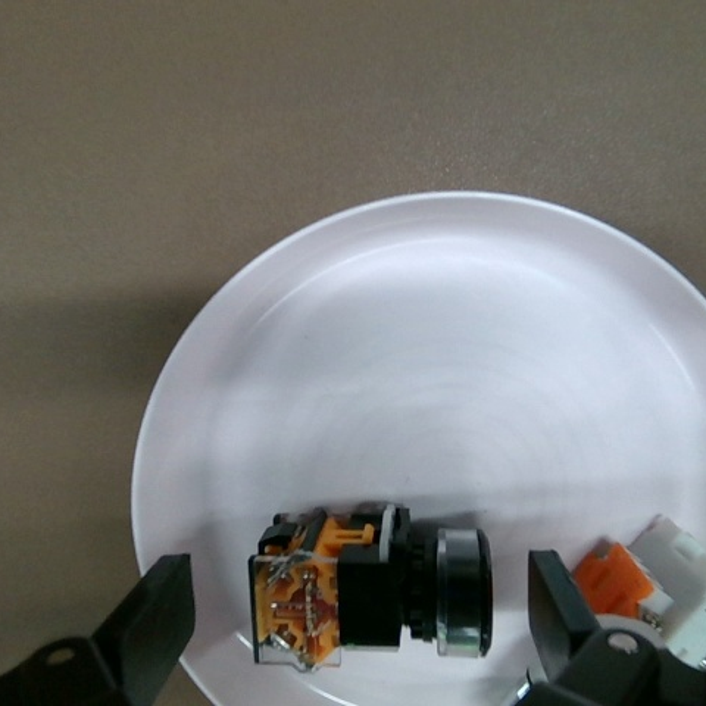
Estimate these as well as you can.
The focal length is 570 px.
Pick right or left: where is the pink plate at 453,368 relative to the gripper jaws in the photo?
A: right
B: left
A
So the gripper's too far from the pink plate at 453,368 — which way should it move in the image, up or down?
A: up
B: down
A
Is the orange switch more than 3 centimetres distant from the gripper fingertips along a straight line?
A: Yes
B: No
B
